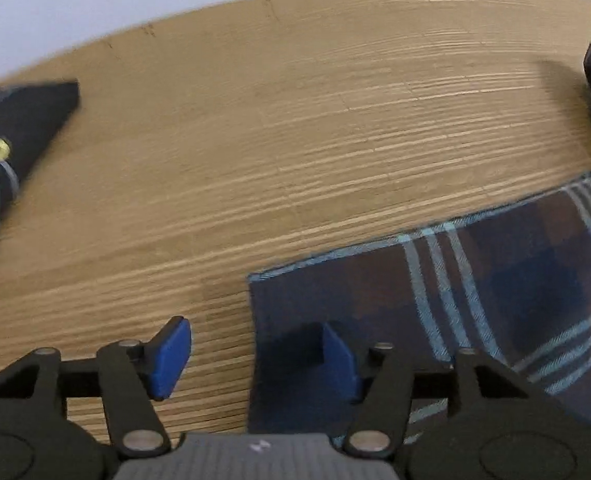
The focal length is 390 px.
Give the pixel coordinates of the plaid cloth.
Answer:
(496,307)

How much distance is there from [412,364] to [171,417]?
118 millimetres

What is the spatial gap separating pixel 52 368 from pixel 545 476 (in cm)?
10.6

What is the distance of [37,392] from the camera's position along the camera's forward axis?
6.8 cm

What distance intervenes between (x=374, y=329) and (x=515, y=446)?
115 mm

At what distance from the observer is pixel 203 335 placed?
177 mm

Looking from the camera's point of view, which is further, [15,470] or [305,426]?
[305,426]

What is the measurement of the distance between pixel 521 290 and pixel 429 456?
15.4cm

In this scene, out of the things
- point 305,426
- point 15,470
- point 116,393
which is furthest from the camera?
point 305,426

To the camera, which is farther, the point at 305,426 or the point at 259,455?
the point at 305,426

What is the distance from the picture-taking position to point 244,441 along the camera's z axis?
6.1 cm

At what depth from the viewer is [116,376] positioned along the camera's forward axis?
0.079m

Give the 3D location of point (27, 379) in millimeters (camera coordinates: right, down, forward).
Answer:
(-66, 36, 76)

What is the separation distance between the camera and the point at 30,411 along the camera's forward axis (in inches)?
2.27

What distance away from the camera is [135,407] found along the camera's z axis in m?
0.068

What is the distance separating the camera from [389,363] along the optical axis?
0.093 metres

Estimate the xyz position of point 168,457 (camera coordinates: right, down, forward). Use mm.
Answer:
(-20, 36, 54)

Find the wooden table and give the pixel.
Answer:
(263,114)

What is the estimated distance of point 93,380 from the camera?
3.33 inches
